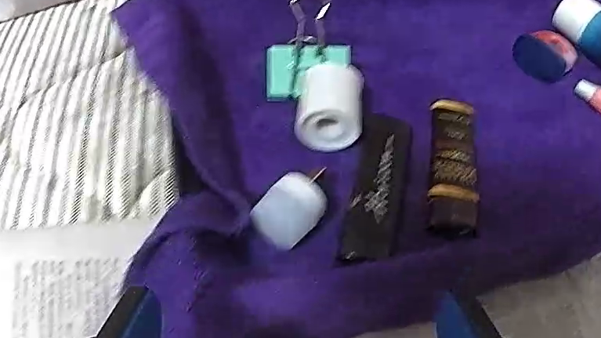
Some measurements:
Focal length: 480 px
**Question:** If the brown bar @ x=452, y=174 and the white cylinder @ x=331, y=107 got mixed up and traded places, where would the brown bar @ x=452, y=174 sit relative to the white cylinder @ x=331, y=107 afterward, right or left?
**Answer:** Left

**Question:** If the frame were rotated by one half-turn, where would the small white cap @ x=289, y=209 sit relative to the brown bar @ x=452, y=174, left or right?
**Answer:** Right

